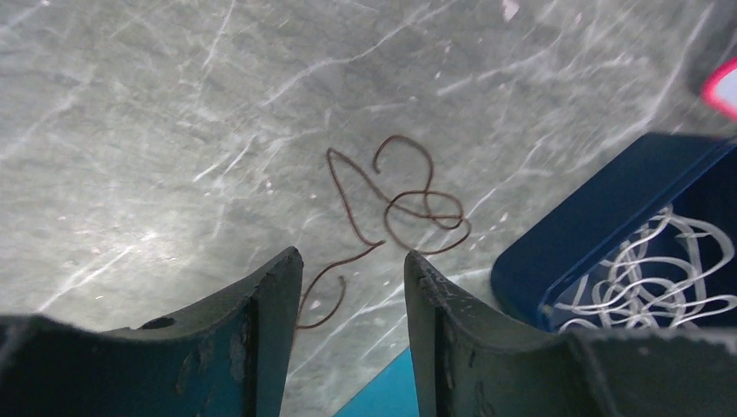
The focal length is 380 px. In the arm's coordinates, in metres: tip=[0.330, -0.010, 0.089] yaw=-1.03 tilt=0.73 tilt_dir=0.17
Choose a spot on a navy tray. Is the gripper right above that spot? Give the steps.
Navy tray: at (673, 169)
Where the gripper would land: (314, 210)
Offset right in the image ≈ 0.224 m
Offset up in the image ≈ 0.027 m
Image right, in the arm's axes = (cos(yaw), sin(yaw)) = (cos(-1.03), sin(-1.03)) = (0.515, -0.857)
Image up, in the arm's axes = (-sin(yaw), cos(yaw)) = (0.857, 0.515)
Move = offset right · image right + offset up · image up = 0.224 · (0.515, -0.857) + 0.027 · (0.857, 0.515) = (0.138, -0.178) m
New position = tip + move = (0.330, -0.010) + (0.138, -0.178) = (0.468, -0.188) m
Length of the move = √(0.138² + (-0.178)²) = 0.225 m
Lined up (within 0.02 m)? 0.225 ≥ 0.02, so no
